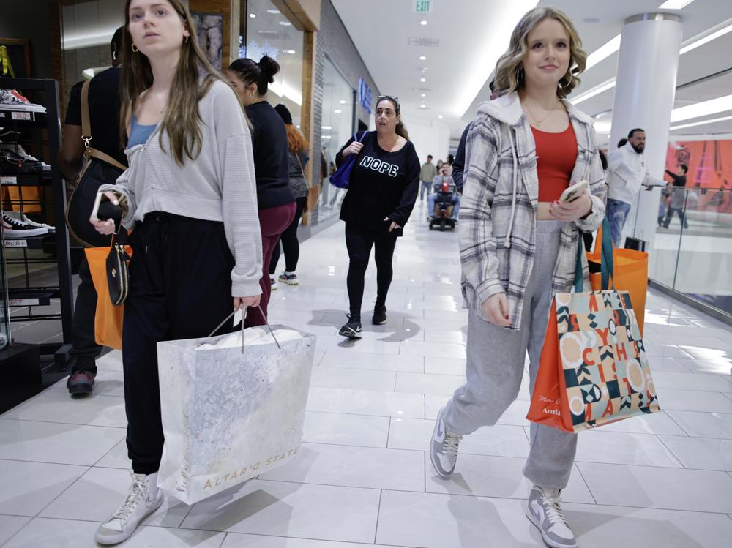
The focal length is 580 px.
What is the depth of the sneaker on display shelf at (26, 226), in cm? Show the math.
Opposite edges: (0, 215), (49, 232)
Physical size ≈ 29.1 cm
Size in the image = sqrt((49 - 0)^2 + (232 - 215)^2) = 52 px
Depth = focal length * physical size / size in the image = 580 * 29.1 / 52 = 324.6 cm
